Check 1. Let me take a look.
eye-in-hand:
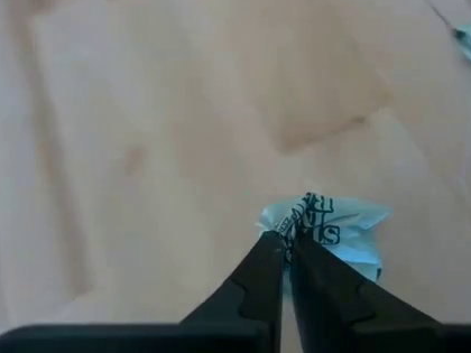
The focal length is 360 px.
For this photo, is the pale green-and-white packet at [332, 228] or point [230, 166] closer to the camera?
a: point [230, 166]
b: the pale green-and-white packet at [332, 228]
b: the pale green-and-white packet at [332, 228]
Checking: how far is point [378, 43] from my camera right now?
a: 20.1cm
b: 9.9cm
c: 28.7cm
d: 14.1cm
d: 14.1cm
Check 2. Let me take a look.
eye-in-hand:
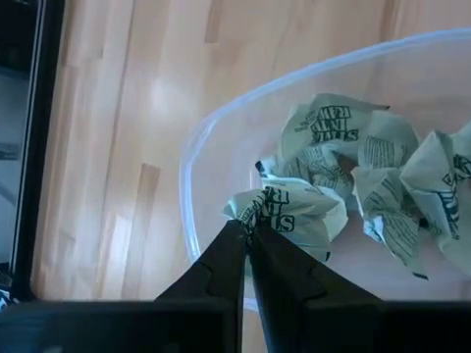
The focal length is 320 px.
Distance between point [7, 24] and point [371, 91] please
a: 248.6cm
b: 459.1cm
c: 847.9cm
a: 248.6cm
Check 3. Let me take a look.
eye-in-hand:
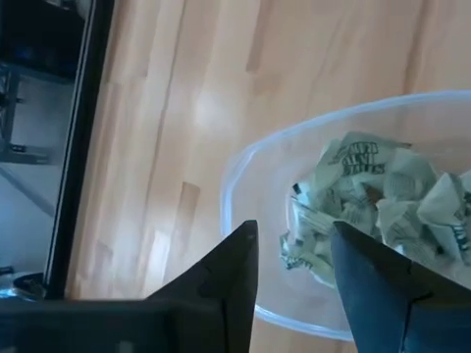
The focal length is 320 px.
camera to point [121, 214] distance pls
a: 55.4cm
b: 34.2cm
b: 34.2cm
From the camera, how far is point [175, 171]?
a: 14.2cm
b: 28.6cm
b: 28.6cm
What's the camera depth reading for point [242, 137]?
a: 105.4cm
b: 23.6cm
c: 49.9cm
b: 23.6cm
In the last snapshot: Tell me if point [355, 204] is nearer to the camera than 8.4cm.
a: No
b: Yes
a: No
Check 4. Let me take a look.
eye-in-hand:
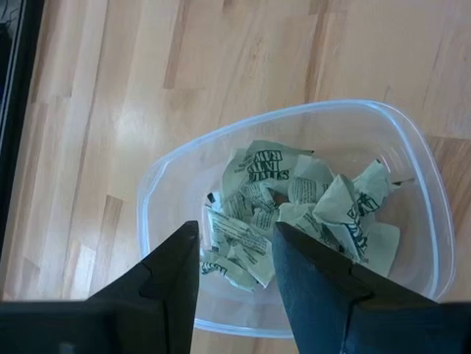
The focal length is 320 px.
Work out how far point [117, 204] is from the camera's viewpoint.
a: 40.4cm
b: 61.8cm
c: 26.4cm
c: 26.4cm
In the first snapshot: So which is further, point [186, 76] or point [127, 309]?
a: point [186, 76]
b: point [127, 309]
a: point [186, 76]
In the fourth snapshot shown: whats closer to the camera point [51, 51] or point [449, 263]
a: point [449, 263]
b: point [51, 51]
a: point [449, 263]
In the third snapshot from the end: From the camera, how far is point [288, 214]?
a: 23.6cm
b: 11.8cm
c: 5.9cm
b: 11.8cm
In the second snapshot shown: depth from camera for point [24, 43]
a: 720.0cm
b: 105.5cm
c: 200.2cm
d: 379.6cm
c: 200.2cm
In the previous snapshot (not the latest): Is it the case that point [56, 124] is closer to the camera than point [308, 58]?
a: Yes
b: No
b: No
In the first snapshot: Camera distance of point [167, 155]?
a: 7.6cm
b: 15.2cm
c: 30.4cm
b: 15.2cm
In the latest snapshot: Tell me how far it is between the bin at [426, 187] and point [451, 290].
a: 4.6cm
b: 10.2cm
a: 4.6cm
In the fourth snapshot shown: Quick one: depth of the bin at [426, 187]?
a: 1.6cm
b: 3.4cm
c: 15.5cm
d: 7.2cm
c: 15.5cm
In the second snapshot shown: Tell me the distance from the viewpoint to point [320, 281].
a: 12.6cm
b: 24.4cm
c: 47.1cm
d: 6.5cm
d: 6.5cm
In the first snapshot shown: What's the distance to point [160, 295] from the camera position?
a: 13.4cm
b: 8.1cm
a: 13.4cm
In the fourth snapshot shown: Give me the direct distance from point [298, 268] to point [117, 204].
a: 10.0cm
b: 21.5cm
b: 21.5cm
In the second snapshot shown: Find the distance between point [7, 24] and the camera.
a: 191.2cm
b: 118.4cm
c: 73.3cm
a: 191.2cm
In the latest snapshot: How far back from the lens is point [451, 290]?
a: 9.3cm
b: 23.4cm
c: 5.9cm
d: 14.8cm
d: 14.8cm
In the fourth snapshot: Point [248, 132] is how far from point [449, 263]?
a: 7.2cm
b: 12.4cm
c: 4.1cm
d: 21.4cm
b: 12.4cm
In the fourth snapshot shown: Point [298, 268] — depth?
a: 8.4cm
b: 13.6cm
a: 8.4cm
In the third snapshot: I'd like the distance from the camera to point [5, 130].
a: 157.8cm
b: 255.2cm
b: 255.2cm
